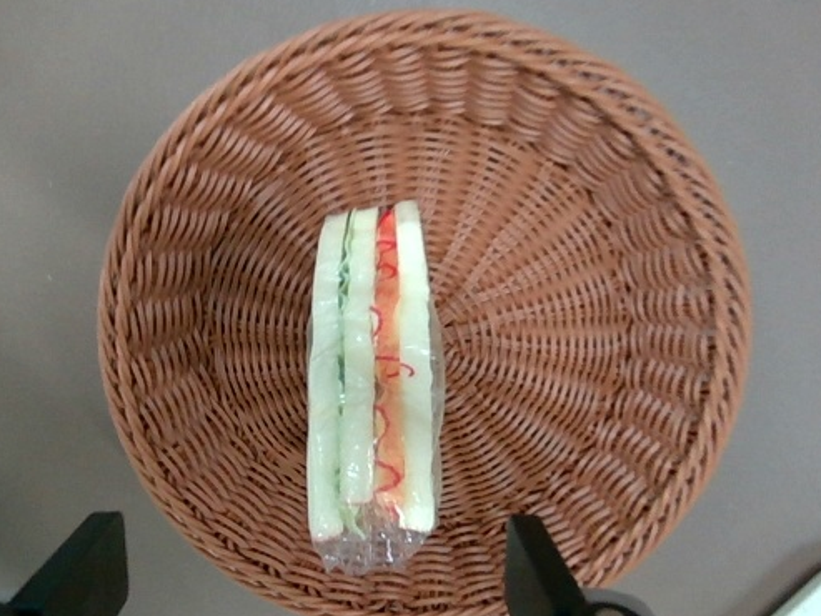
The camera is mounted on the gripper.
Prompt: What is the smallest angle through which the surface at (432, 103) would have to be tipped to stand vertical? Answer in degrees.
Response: ~34 deg

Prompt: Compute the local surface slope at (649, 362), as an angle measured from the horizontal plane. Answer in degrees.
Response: ~60 deg

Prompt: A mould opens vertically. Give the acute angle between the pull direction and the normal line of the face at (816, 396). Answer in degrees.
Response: ~0 deg

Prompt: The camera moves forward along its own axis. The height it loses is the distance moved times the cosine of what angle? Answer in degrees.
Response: ~11 deg

